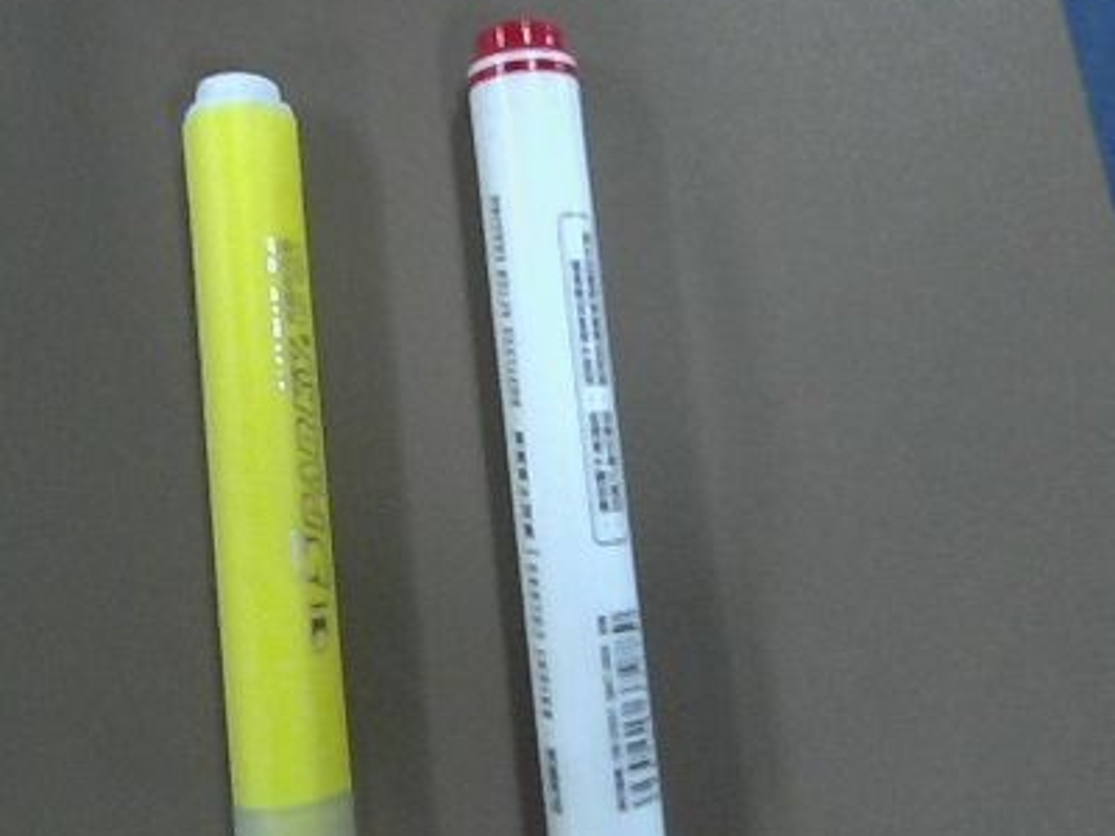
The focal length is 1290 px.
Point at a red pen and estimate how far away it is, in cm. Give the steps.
Location: (575, 491)
Edges: (510, 487), (624, 475)
Span in pixels = √((624 − 510)² + (487 − 475)²) = 115 px
Actual span ≈ 1.5 cm
Depth = focal length × actual span / span in pixels = 1290 × 1.5 / 115 = 16.8 cm
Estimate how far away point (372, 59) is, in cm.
18.7
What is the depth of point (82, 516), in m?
0.176
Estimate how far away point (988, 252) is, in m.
0.182
